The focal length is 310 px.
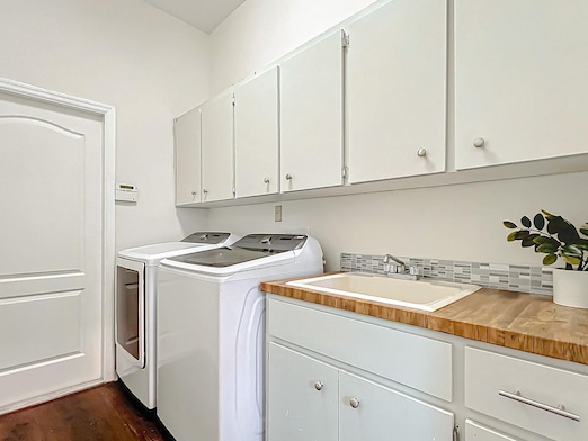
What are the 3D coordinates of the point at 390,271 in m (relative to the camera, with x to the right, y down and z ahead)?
(0.49, 0.26, 1.55)

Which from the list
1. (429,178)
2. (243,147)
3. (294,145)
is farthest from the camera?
(243,147)

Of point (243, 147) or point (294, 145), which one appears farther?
point (243, 147)

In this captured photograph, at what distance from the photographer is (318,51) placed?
1.53 m

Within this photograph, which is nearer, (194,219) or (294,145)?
(294,145)

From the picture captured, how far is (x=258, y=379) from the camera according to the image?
142cm

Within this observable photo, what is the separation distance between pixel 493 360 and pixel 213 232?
2331mm

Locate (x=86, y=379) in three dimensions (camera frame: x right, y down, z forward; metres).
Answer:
(-1.51, 1.17, 2.17)

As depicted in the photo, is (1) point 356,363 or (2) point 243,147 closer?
(1) point 356,363

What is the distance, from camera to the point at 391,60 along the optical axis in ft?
4.15

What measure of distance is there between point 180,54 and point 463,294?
9.44ft

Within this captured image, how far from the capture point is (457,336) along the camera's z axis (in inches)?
32.3

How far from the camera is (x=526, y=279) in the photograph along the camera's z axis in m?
1.20

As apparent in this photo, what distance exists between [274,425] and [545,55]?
1647 millimetres

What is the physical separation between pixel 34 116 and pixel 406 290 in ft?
8.35

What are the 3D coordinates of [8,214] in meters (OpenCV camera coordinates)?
(-1.81, -0.03, 1.93)

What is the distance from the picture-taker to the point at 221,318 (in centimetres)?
129

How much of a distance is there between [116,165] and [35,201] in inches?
22.4

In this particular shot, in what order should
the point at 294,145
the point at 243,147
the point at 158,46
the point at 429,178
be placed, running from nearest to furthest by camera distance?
the point at 429,178, the point at 294,145, the point at 243,147, the point at 158,46

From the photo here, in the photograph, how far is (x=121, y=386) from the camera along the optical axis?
2.20 metres

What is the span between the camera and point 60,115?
216 cm

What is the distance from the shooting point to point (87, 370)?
219 centimetres

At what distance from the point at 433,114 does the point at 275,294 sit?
3.12ft
